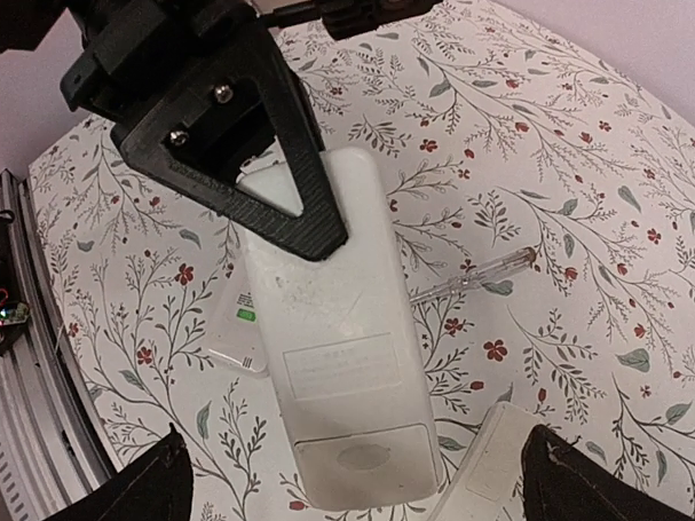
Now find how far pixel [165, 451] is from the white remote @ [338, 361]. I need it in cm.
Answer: 6.3
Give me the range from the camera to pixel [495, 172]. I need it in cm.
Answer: 33.2
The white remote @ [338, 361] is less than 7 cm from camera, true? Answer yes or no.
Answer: No.
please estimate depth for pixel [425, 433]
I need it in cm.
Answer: 12.4
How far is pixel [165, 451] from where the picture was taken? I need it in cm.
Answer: 8.3
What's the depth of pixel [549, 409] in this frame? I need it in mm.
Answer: 236
